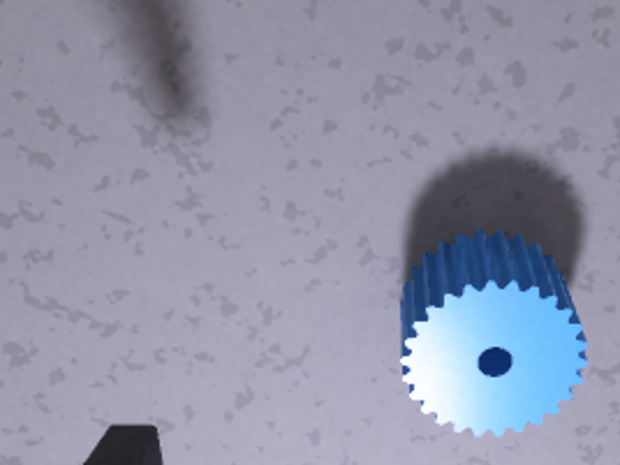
Out of the spot at (373, 373) and the gear near (480, 315), which one is the farther away?
Answer:
spot at (373, 373)
What's the length of the vector from the spot at (160, 179) to the gear near (480, 315), in centimeters?
Answer:
6.8
Length of the straight line joining the spot at (126, 84) and the spot at (285, 288), in centimeters?
Answer:
5.2
How far does the camera sit from the spot at (126, 84), in centimeters?
Answer:
16.3
